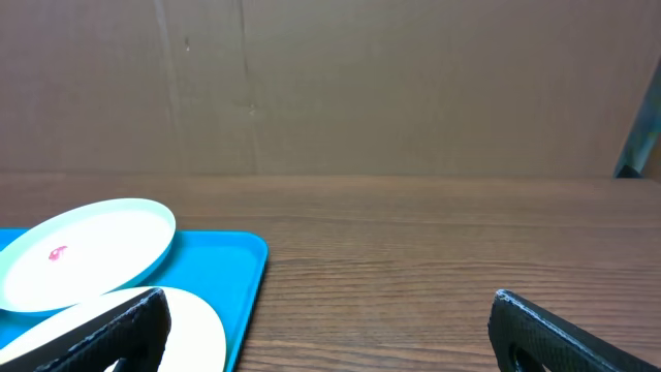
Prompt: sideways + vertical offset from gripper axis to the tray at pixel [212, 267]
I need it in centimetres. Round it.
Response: 14 centimeters to the left / 18 centimeters down

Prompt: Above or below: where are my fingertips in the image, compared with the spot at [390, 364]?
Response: above

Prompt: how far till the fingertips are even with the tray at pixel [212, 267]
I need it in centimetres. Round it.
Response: 24 centimeters

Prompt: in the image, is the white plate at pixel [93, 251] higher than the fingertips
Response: yes

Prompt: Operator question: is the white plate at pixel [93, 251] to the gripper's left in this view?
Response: yes

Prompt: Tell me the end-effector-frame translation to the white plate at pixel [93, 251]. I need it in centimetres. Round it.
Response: 29 centimeters to the left / 17 centimeters down / 26 centimeters forward

